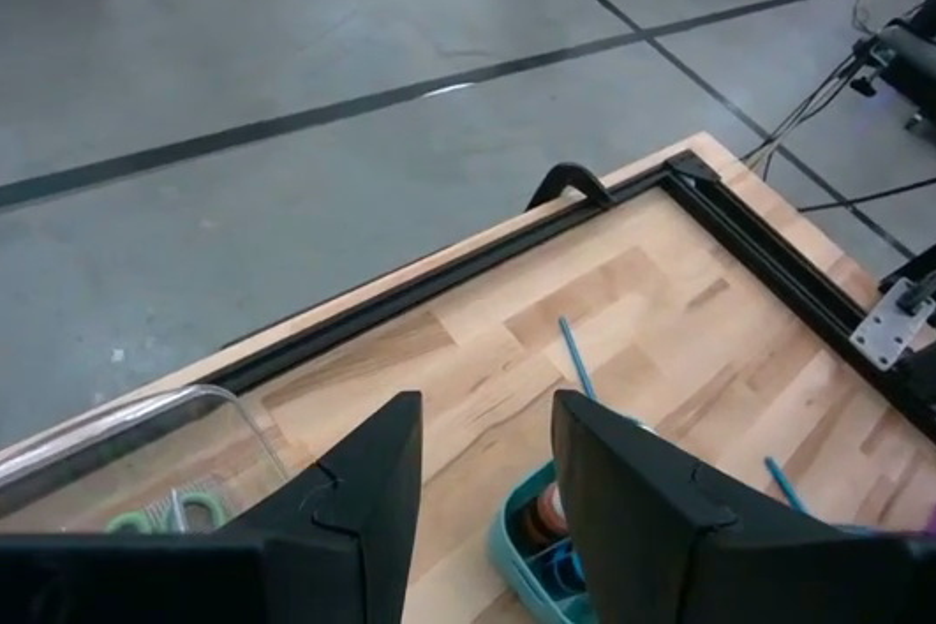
quick check: the scissors at 138,520 left or right of the tool tip
1: left 2: right

1

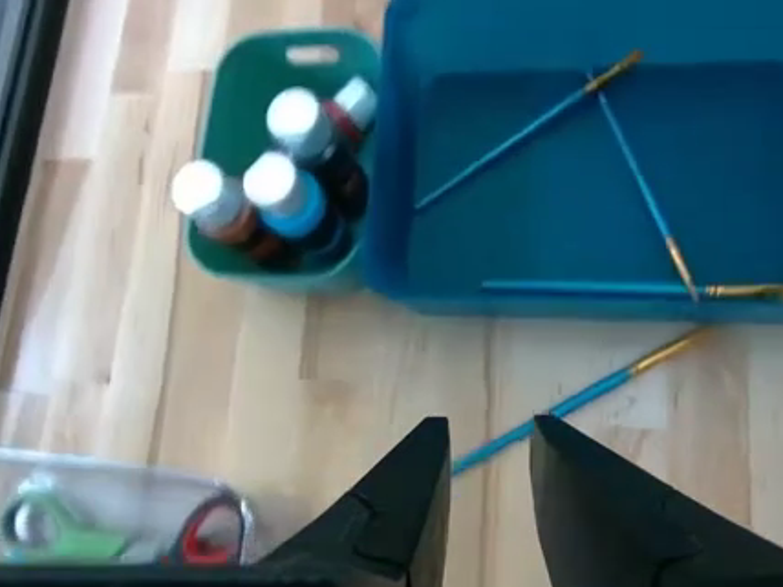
quick check: the thin brush at 633,57 left or right of the tool tip
1: left 2: right

2

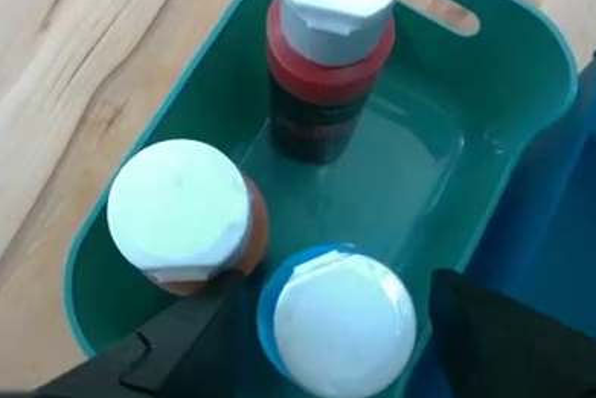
quick check: the small green tray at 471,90 left or right of the tool tip
1: left 2: right

2

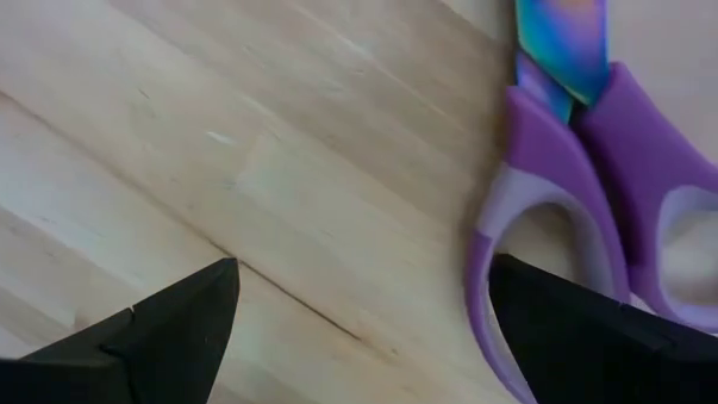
quick check: the purple-handled scissors left or right of the tool tip
1: left 2: right

2

